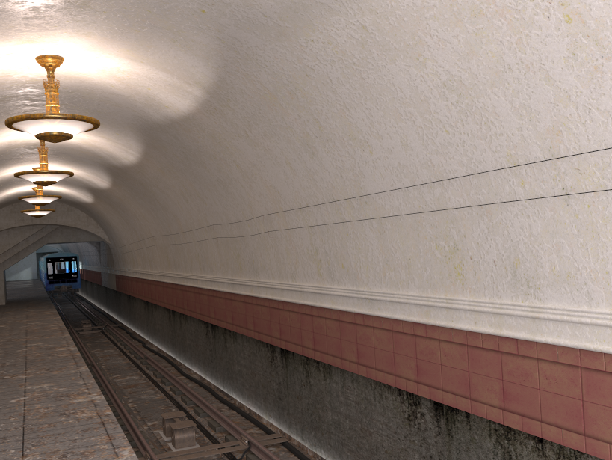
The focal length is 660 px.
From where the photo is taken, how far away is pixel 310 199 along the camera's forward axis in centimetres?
760

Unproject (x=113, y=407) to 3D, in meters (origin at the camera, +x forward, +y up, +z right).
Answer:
(11.70, -3.14, -3.40)

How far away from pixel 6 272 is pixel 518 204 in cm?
6162

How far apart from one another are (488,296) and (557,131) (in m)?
1.52

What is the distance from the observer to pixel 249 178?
8980 mm

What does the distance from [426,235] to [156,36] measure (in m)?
3.31

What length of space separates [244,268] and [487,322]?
6.13 m

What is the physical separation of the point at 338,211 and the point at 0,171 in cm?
1146

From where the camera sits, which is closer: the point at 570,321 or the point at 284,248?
the point at 570,321

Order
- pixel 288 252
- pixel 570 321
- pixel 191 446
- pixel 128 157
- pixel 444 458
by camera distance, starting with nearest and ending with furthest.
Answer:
pixel 570 321 < pixel 444 458 < pixel 288 252 < pixel 191 446 < pixel 128 157

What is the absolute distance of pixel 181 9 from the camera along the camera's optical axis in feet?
19.2

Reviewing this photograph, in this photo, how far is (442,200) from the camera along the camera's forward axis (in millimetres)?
5320

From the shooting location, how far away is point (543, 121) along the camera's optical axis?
160 inches

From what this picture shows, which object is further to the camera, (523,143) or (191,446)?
(191,446)

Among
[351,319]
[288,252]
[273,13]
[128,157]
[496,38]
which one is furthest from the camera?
[128,157]

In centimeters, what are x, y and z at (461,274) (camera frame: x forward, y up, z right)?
(532, -36, 125)

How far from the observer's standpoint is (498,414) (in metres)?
5.00

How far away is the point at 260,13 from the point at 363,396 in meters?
4.17

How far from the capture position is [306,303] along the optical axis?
834 centimetres

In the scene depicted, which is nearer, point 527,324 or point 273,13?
point 527,324

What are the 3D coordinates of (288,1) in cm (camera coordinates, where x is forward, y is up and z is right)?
(505, 173, -13)

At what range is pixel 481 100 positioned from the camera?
4416mm

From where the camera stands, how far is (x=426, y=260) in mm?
5762
